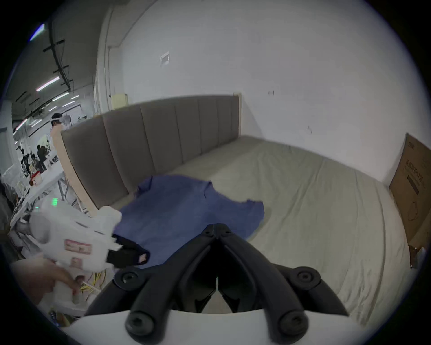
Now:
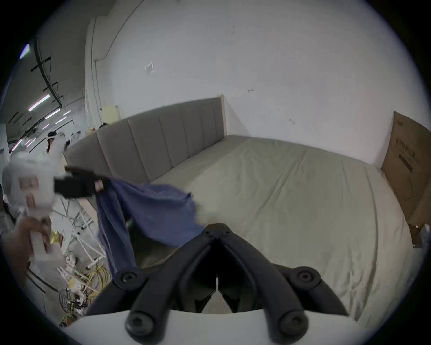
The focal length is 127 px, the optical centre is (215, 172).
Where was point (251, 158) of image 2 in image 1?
[269, 162]
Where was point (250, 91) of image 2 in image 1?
[270, 92]
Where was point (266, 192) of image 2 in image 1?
[287, 201]
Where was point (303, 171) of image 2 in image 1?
[321, 182]
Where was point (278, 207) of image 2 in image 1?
[300, 218]
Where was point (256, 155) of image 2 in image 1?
[273, 159]
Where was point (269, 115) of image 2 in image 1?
[288, 120]
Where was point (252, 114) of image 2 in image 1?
[270, 116]
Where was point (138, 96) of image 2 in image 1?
[150, 86]
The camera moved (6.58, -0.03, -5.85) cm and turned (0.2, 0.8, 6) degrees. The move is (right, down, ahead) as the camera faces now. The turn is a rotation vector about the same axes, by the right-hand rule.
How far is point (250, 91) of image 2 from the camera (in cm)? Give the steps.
Match in image 1: (270, 92)
Lens distortion: too large to triangulate
Depth ≈ 86.2 cm
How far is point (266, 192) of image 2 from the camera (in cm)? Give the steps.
Match in image 1: (287, 201)
Lens distortion: too large to triangulate
Depth ≈ 47.2 cm
